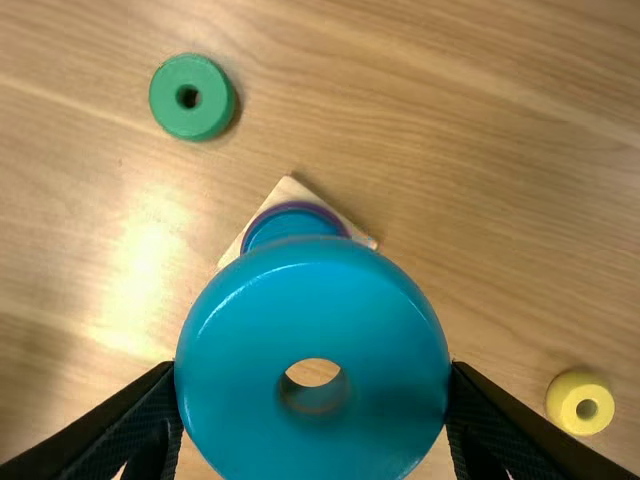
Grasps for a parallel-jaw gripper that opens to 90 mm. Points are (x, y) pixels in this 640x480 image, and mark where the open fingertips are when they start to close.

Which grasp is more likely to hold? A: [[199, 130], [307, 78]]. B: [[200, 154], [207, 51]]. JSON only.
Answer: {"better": "B", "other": "finger_hits_object"}

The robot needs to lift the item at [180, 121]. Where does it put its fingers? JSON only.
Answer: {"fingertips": [[162, 145], [230, 59]]}

